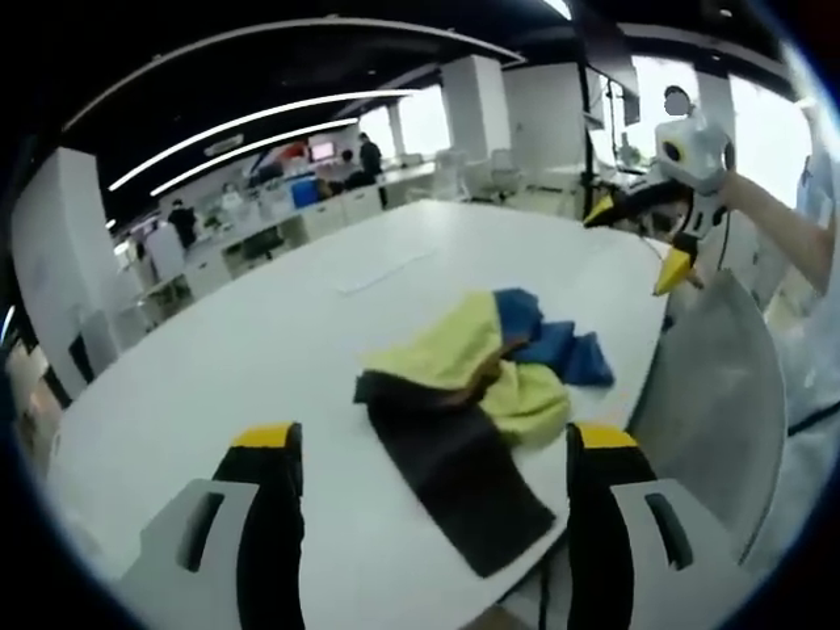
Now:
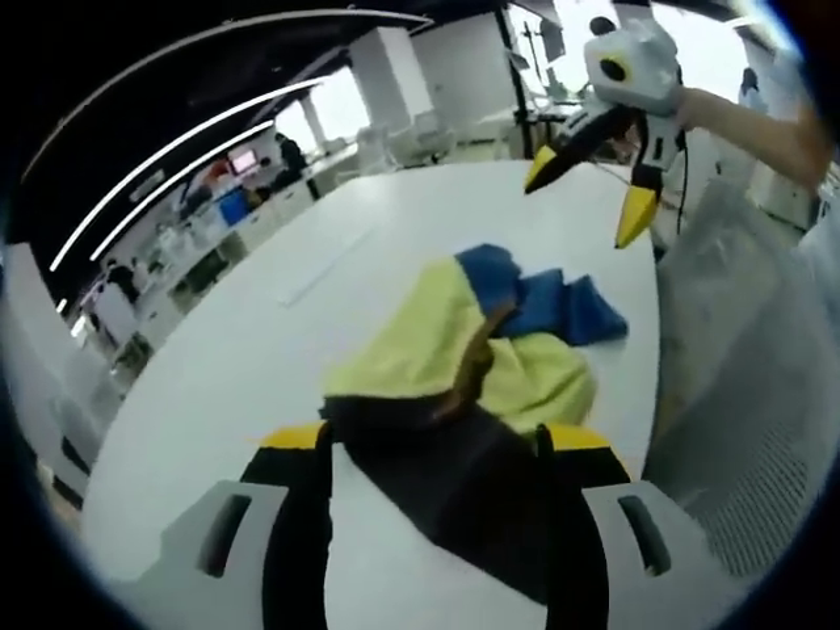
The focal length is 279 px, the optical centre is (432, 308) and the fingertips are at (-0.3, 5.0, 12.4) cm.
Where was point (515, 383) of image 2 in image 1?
[508, 396]
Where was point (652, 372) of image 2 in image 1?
[624, 419]
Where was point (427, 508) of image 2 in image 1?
[418, 471]
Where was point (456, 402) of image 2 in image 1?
[461, 398]
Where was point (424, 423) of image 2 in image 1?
[431, 406]
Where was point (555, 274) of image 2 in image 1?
[568, 326]
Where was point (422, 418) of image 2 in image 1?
[431, 402]
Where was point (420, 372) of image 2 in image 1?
[442, 370]
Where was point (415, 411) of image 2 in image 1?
[427, 396]
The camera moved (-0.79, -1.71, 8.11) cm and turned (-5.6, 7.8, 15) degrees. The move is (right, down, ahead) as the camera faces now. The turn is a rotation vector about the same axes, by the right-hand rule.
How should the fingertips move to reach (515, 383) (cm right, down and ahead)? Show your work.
In image 1: (508, 396)
Lens distortion: small
With the camera's turn undone = (508, 396) rotated by (5.6, -7.8, -15) degrees = (483, 348)
Parallax in y = 348 - 383 = -35 px
Pixels from centre = 348 - 308 = 40 px
Depth = (focal length * move down - pixels from centre * move ahead) / parallax = (279 * (-1.71) - 40 * 8.11) / (-35) = (-477.09 - 324.4) / (-35) = -801.49 / (-35) = 22.9 cm
Right of the camera ~ 7.2 cm
Down from the camera ~ 6.6 cm
Offset = (right, down, depth) - fingertips = (7.2, 6.6, 22.9) - (-0.3, 5.0, 12.4) = (7.5, 1.6, 10.5) cm
If I closed now, would that point be between the fingertips? no
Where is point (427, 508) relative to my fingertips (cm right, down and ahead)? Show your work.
In image 1: (418, 471)
Lens distortion: too large to triangulate
Depth ~ 17.6 cm
Right of the camera ~ -0.4 cm
Down from the camera ~ 15.6 cm
Offset = (right, down, depth) - fingertips = (-0.4, 15.6, 17.6) - (-0.3, 5.0, 12.4) = (-0.1, 10.6, 5.2) cm
If I closed now, would that point be between the fingertips? no
